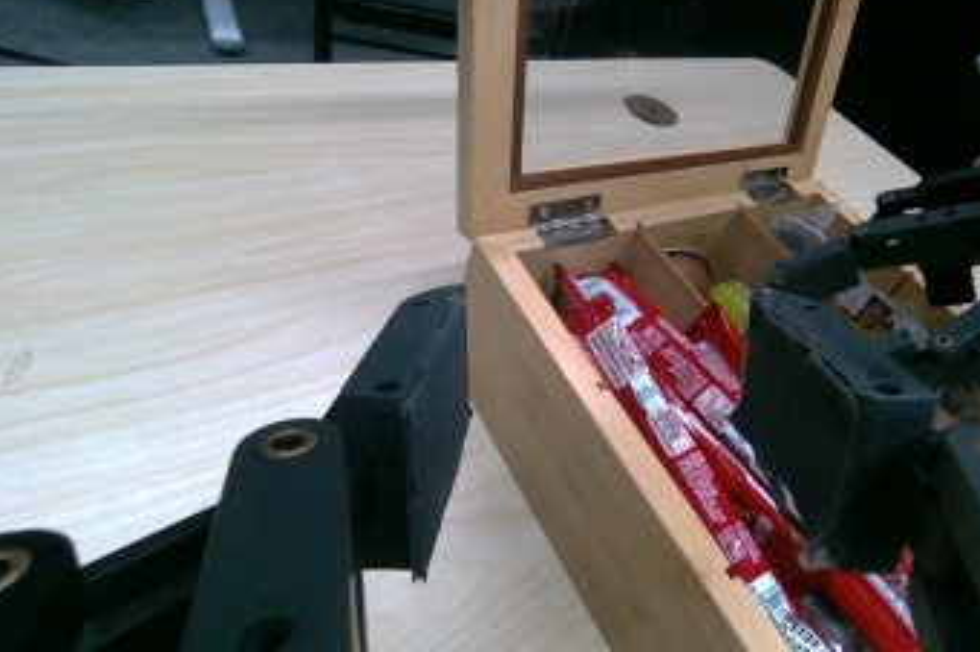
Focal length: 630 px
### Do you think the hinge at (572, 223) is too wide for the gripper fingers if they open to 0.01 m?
Yes.

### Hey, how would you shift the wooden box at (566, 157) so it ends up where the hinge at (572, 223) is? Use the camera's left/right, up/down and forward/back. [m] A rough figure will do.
Right 0.00 m, down 0.03 m and forward 0.00 m.

